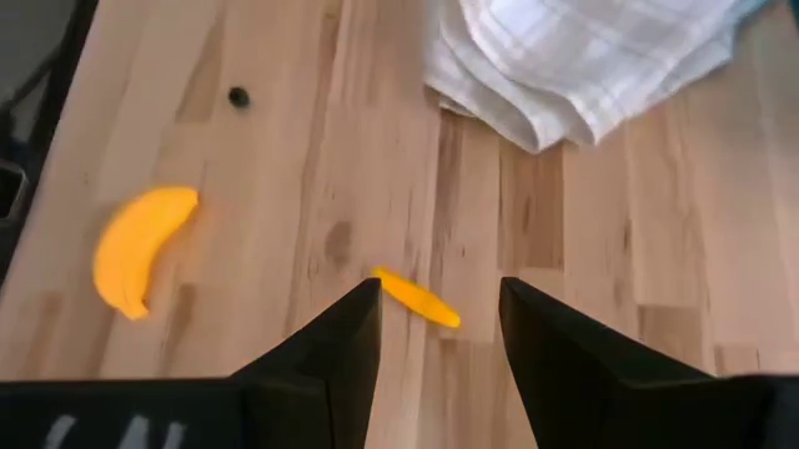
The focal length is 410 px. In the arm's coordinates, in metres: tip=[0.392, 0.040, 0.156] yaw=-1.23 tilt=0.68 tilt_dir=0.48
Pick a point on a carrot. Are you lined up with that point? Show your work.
Carrot: pixel (418, 301)
Where the gripper would land if lowered vertically: (452, 328)
Gap right in the image ≈ -0.021 m
Gap up in the image ≈ 0.017 m
Image right, in the arm's axes = (cos(yaw), sin(yaw)) = (cos(-1.23), sin(-1.23)) = (0.334, -0.942)
Image up, in the arm's axes = (-sin(yaw), cos(yaw)) = (0.942, 0.334)
Move = gap right × image right + gap up × image up = -0.021 × (0.334, -0.942) + 0.017 × (0.942, 0.334) = (0.009, 0.025) m
Goal = tip + move = (0.392, 0.040) + (0.009, 0.025) = (0.401, 0.065) m
Length of the move = √(0.009² + 0.025²) = 0.027 m
Lined up (within 0.02 m)? 0.027 ≥ 0.02, so no
